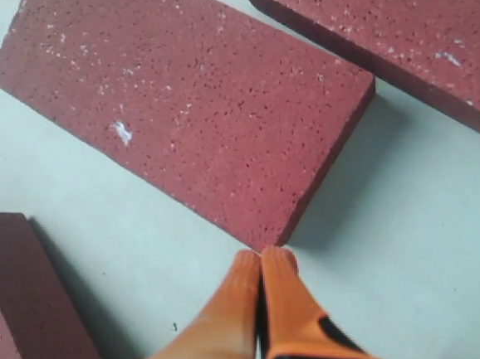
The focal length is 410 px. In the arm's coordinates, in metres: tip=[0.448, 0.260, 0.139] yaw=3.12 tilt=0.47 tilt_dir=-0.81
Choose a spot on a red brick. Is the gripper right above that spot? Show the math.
Red brick: at (238, 113)
Spot straight below the gripper: (338, 214)
Offset right in the image ≈ -0.051 m
Offset up in the image ≈ 0.061 m
Image right, in the arm's axes = (cos(yaw), sin(yaw)) = (cos(3.12), sin(3.12)) = (-1.000, 0.022)
Image up, in the arm's axes = (-sin(yaw), cos(yaw)) = (-0.022, -1.000)
Move = offset right × image right + offset up × image up = -0.051 × (-1.000, 0.022) + 0.061 × (-0.022, -1.000) = (0.050, -0.062) m
Target = tip + move = (0.448, 0.260) + (0.050, -0.062) = (0.498, 0.198) m
Length of the move = √(0.050² + (-0.062)²) = 0.080 m
Lined up (within 0.02 m)? 0.080 ≥ 0.02, so no
